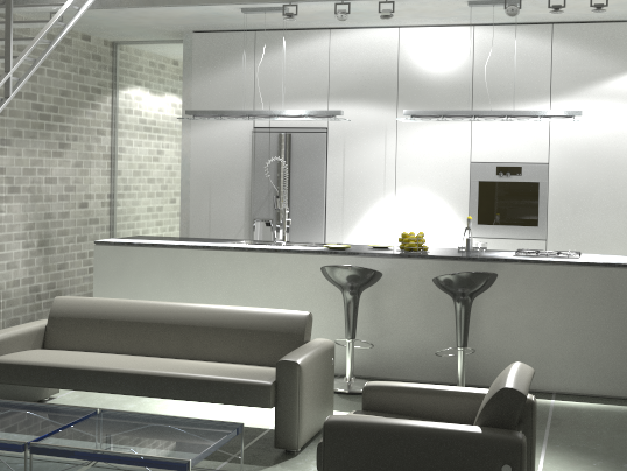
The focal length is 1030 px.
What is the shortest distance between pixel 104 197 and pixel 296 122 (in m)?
2.50

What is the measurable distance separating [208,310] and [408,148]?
12.4 feet

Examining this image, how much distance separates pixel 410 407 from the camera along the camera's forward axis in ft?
16.8

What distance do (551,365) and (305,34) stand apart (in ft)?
13.6

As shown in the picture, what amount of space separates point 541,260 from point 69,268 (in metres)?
5.03

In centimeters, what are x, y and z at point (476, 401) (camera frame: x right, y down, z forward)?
(78, 79, 503)

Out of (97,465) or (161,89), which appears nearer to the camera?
(97,465)

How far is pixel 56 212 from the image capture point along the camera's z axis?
1020 cm

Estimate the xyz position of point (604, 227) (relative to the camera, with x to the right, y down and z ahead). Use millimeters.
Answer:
(2598, -71, 9406)

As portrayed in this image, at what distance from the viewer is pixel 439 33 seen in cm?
968

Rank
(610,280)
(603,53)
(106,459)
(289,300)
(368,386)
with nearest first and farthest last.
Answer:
(106,459)
(368,386)
(610,280)
(289,300)
(603,53)

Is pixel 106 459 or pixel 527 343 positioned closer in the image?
pixel 106 459

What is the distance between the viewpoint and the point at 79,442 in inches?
195

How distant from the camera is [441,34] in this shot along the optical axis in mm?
9685

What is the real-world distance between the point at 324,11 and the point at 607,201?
3.05 meters

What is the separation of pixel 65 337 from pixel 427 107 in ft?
14.5

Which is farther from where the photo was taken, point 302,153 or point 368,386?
point 302,153

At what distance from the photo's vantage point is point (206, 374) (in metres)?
5.90

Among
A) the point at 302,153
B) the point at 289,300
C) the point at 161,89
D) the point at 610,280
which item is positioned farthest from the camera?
the point at 161,89

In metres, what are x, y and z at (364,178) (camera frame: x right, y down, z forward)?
(0.48, -0.54, 9.94)

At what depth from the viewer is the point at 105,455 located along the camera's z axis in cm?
476

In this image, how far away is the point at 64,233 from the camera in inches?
409

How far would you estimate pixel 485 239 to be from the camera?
9.68 m
